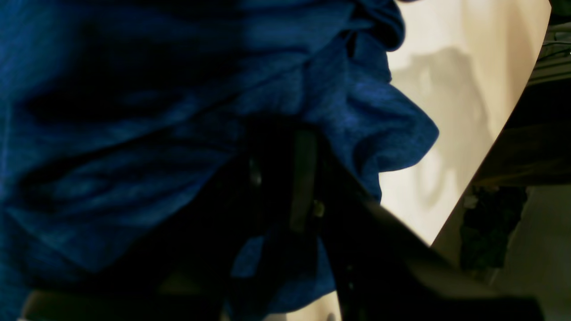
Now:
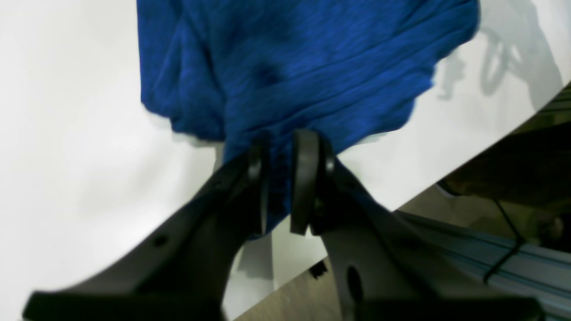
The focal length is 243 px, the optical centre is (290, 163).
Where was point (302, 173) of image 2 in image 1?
moved
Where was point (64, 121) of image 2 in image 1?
out of view
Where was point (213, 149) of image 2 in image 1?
out of view
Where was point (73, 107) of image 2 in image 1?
out of view
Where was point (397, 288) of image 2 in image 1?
on the gripper
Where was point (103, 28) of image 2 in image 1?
out of view
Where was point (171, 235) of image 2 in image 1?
on the gripper
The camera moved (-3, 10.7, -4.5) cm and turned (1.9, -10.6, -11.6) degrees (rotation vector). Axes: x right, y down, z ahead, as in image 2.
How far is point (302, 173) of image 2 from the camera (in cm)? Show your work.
Same point in image 1: it moved, so can't triangulate
Depth ~ 9.2 cm
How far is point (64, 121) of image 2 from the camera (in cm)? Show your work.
Same point in image 1: out of view, so can't triangulate
Depth ~ 12.5 cm
